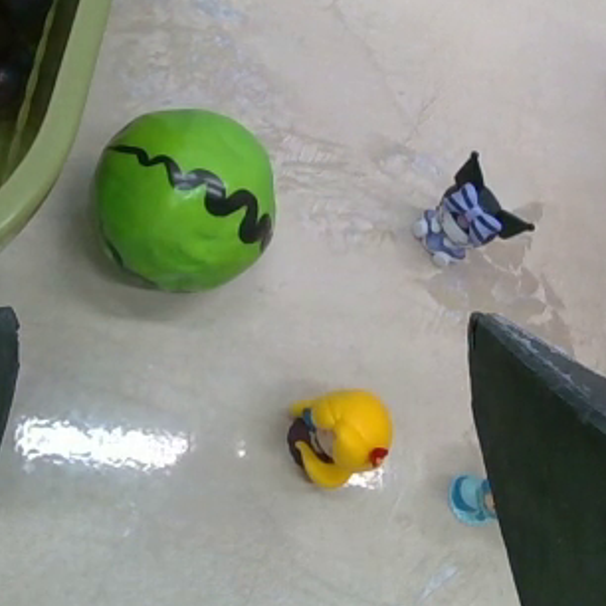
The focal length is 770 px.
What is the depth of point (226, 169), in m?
0.315
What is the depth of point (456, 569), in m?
0.370
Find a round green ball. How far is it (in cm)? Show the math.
Pixel: (183, 183)
Endpoints: (185, 109), (185, 292)
Size in the image = 292 − 109 = 183 px
Physical size ≈ 7.7 cm
Depth = focal length × physical size / size in the image = 770 × 7.7 / 183 = 32.4 cm
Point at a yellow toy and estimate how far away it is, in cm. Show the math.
Pixel: (341, 430)
Endpoints: (328, 395), (351, 473)
Size in the image = √((351 − 328)² + (473 − 395)²) = 81 px
Physical size ≈ 3.3 cm
Depth = focal length × physical size / size in the image = 770 × 3.3 / 81 = 31.4 cm
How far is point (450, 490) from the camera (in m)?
0.386
